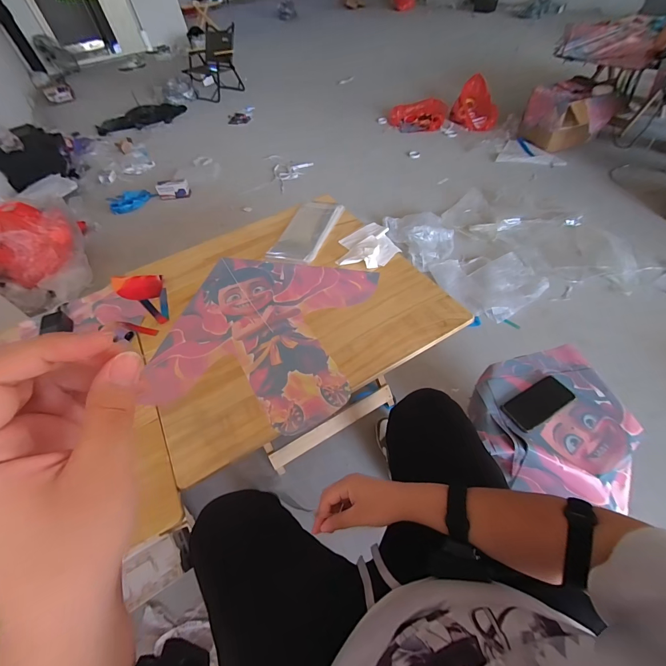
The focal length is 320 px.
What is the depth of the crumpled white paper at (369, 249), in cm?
104.0
